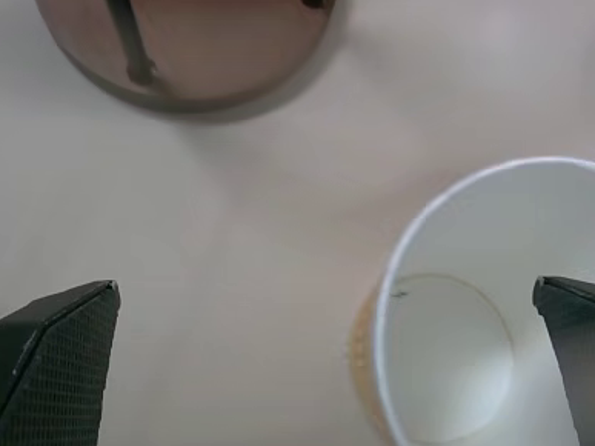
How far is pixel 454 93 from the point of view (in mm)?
218

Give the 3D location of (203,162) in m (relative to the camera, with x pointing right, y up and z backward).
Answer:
(-0.031, 0.020, -0.200)

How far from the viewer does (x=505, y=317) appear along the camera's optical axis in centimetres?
19.5

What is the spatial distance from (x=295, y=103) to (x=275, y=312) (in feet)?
0.236

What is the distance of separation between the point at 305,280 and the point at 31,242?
0.087 meters

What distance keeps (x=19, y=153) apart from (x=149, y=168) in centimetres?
4.2

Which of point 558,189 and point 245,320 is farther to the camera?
point 245,320

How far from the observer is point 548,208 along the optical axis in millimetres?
140

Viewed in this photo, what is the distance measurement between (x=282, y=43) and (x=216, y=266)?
78 millimetres

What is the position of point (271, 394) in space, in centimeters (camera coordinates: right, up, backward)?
(-0.8, -5.3, -18.4)

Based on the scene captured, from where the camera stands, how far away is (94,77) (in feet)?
0.643

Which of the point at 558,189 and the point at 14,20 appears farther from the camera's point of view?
the point at 14,20

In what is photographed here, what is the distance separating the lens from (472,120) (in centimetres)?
21.7

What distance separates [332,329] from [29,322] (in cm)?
12.8

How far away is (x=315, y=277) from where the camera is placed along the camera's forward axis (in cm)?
19.6

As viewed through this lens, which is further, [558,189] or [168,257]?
[168,257]

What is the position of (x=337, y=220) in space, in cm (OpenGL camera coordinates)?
(1.3, 0.1, -20.2)

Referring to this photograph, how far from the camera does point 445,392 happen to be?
0.187m

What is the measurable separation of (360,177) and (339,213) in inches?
0.58

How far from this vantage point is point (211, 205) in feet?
0.647

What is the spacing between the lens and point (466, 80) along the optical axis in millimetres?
220
